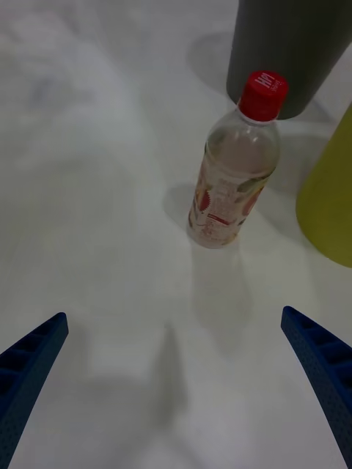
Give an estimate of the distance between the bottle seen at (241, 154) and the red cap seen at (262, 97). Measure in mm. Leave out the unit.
47

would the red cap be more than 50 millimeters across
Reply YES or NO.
NO

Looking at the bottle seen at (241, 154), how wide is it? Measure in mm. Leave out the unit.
63

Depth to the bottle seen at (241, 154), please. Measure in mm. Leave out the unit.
236

